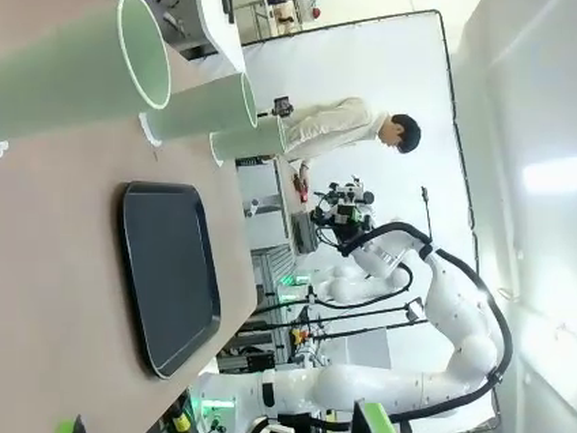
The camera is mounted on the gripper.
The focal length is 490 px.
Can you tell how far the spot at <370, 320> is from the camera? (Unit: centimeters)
287.0 centimeters
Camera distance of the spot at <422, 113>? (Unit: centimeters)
363.2 centimeters
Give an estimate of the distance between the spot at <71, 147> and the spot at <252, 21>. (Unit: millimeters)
3894 millimeters
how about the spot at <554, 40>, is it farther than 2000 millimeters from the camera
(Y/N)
Y
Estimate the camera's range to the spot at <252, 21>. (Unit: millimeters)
4032 millimeters
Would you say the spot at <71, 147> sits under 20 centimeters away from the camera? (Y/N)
N
